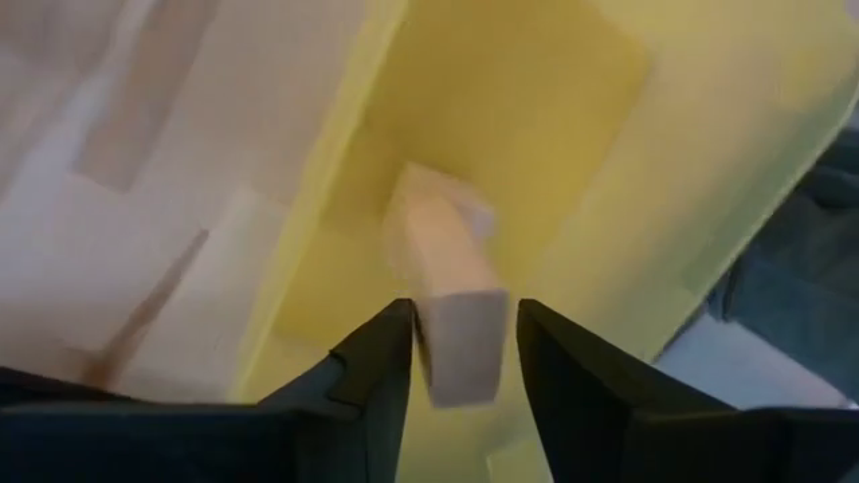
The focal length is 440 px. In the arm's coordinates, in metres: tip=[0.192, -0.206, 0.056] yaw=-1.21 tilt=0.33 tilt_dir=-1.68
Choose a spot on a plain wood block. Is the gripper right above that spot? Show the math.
Plain wood block: at (450, 302)
Spot straight below the gripper: (403, 208)
Error right in the image ≈ -0.009 m, after correcting for the viewing angle (in raw pixels, the point is right of the landing spot)
Error up in the image ≈ 0.015 m, after correcting for the viewing angle (in raw pixels, the point is below the landing spot)
Image right, in the arm's axes = (cos(yaw), sin(yaw)) = (cos(-1.21), sin(-1.21)) = (0.353, -0.936)
Image up, in the arm's axes = (-sin(yaw), cos(yaw)) = (0.936, 0.353)
Move = error right · image right + error up · image up = -0.009 · (0.353, -0.936) + 0.015 · (0.936, 0.353) = (0.011, 0.014) m
New position = tip + move = (0.192, -0.206) + (0.011, 0.014) = (0.203, -0.192) m
Distance to move = √(0.011² + 0.014²) = 0.018 m
Lined up (within 0.02 m)? 0.018 < 0.02, so yes
